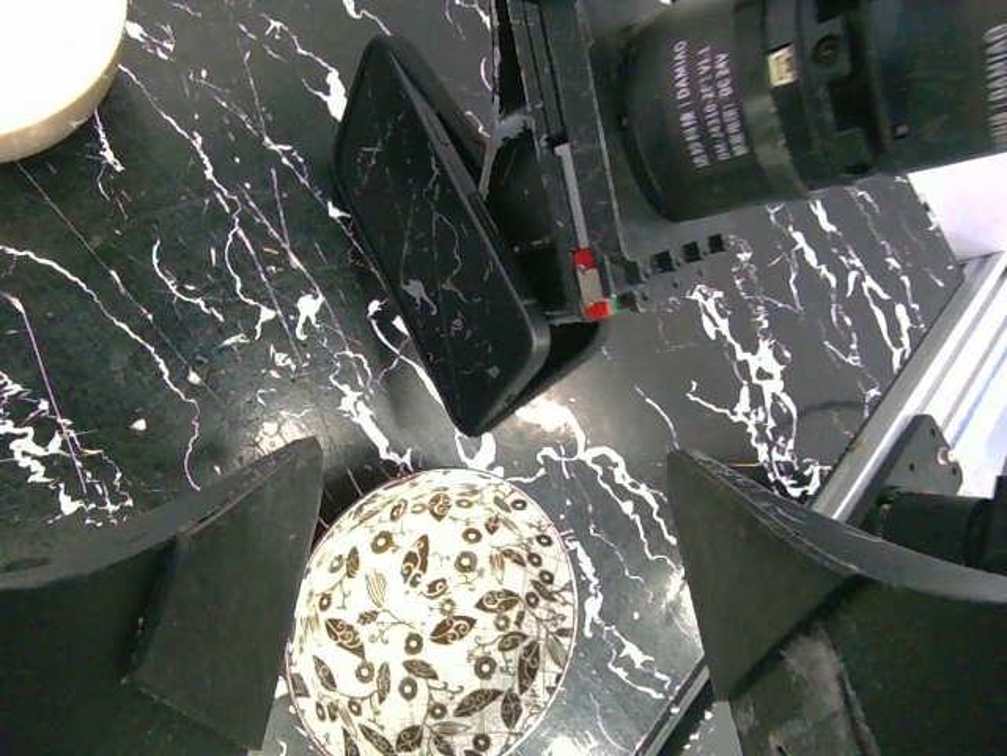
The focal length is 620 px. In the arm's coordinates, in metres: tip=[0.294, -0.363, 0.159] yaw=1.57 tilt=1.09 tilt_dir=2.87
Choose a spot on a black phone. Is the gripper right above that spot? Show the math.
Black phone: pixel (406, 172)
Going straight down, the gripper lands at: (354, 468)
Error right in the image ~ -0.003 m
Error up in the image ~ 0.108 m
Image right, in the arm's axes = (cos(yaw), sin(yaw)) = (cos(1.57), sin(1.57)) = (0.001, 1.000)
Image up, in the arm's axes = (-sin(yaw), cos(yaw)) = (-1.000, 0.001)
Move = error right * image right + error up * image up = -0.003 * (0.001, 1.000) + 0.108 * (-1.000, 0.001) = (-0.108, -0.003) m
Goal = tip + move = (0.294, -0.363) + (-0.108, -0.003) = (0.186, -0.366) m
Distance to move = sqrt((-0.108)**2 + (-0.003)**2) = 0.108 m
Lined up (within 0.02 m)? 0.108 >= 0.02, so no
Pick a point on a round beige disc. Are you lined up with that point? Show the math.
Round beige disc: pixel (57, 43)
Going straight down, the gripper lands at: (354, 468)
Error right in the image ~ -0.112 m
Error up in the image ~ 0.124 m
Image right, in the arm's axes = (cos(yaw), sin(yaw)) = (cos(1.57), sin(1.57)) = (0.001, 1.000)
Image up, in the arm's axes = (-sin(yaw), cos(yaw)) = (-1.000, 0.001)
Move = error right * image right + error up * image up = -0.112 * (0.001, 1.000) + 0.124 * (-1.000, 0.001) = (-0.124, -0.112) m
Goal = tip + move = (0.294, -0.363) + (-0.124, -0.112) = (0.170, -0.475) m
Distance to move = sqrt((-0.124)**2 + (-0.112)**2) = 0.167 m
Lined up (within 0.02 m)? 0.167 >= 0.02, so no
